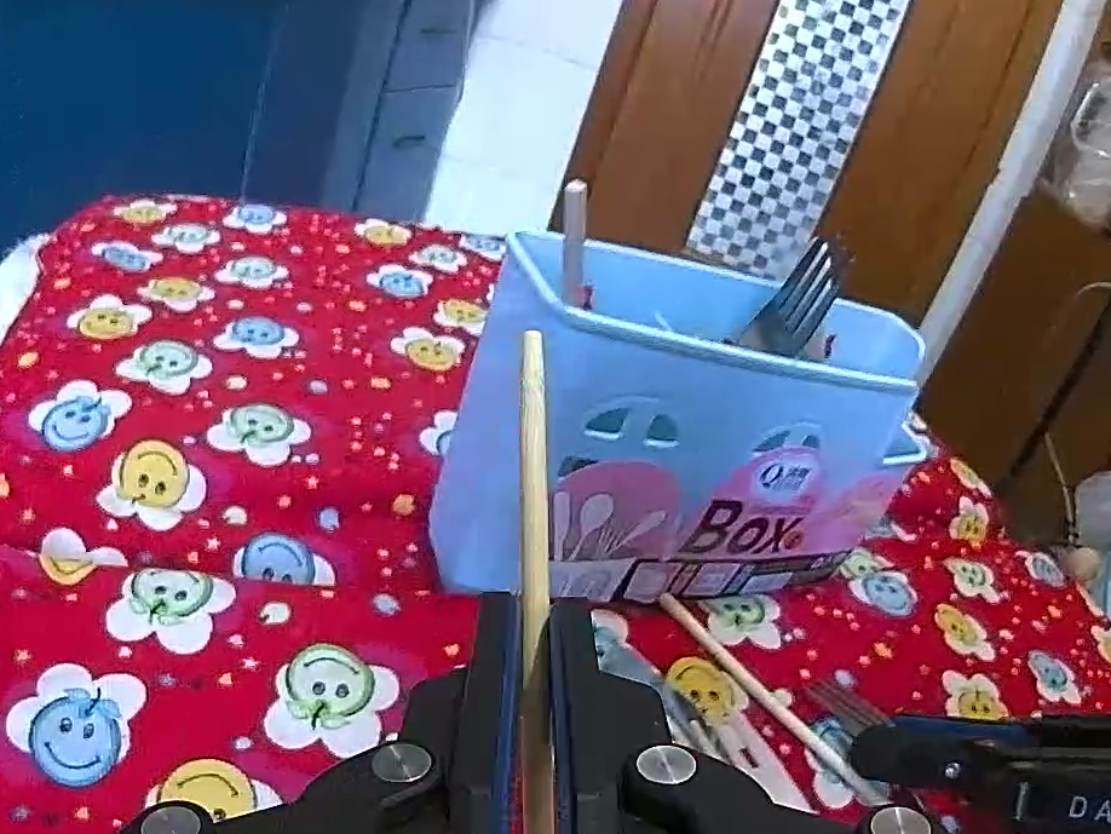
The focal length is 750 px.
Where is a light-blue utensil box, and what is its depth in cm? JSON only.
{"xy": [709, 470], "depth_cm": 23.6}
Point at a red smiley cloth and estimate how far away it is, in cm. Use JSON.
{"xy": [171, 579], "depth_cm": 20.9}
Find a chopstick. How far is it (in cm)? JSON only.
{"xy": [789, 722], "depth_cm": 23.1}
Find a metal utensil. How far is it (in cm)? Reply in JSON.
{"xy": [789, 317], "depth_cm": 27.2}
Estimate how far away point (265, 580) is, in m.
0.225
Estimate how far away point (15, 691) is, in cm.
15.5
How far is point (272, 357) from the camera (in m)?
0.324
